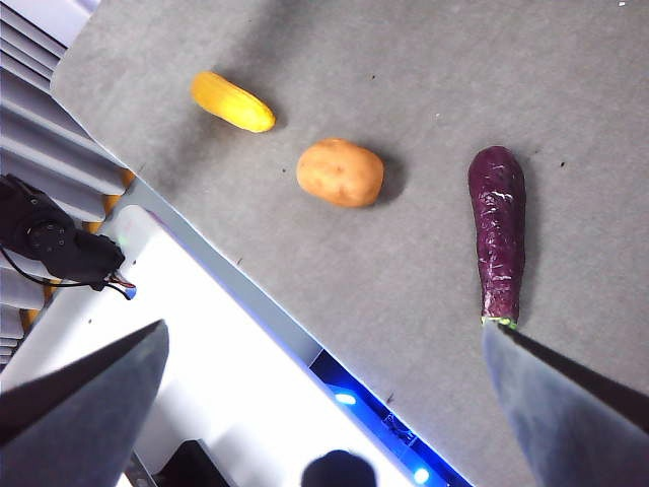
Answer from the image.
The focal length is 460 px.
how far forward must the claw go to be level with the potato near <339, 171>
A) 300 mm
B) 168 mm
A
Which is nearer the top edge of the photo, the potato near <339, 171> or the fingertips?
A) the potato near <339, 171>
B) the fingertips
A
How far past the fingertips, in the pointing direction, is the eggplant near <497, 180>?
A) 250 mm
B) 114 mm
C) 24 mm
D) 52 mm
A
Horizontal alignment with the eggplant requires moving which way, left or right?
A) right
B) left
A
